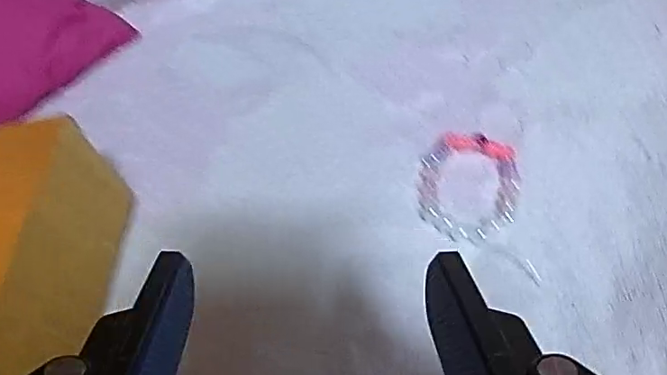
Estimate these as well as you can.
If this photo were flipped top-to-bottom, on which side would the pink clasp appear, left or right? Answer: Right
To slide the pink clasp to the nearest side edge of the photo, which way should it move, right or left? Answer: Right
